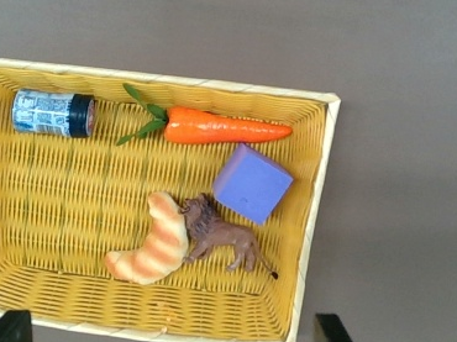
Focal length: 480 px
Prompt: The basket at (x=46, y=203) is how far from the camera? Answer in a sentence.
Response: Along the camera's viewing axis, the basket is 56.9 cm out.

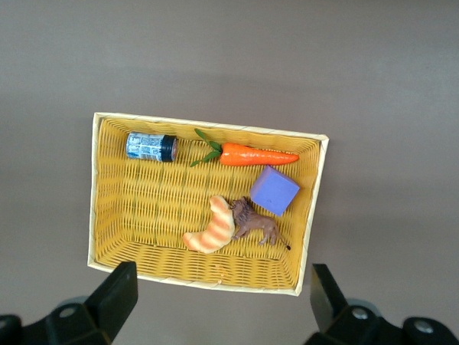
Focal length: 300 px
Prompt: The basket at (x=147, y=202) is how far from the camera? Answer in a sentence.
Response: Along the camera's viewing axis, the basket is 56.8 cm out.

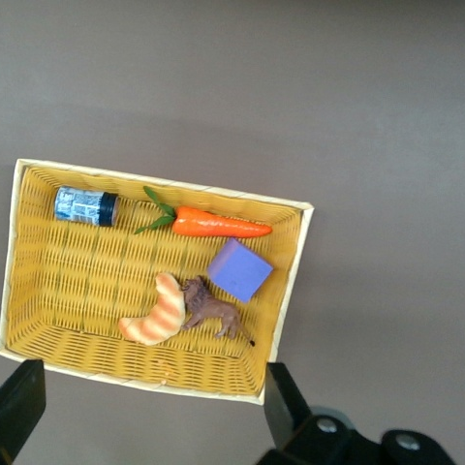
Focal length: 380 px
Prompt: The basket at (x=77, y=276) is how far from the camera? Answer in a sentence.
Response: Along the camera's viewing axis, the basket is 56.5 cm out.

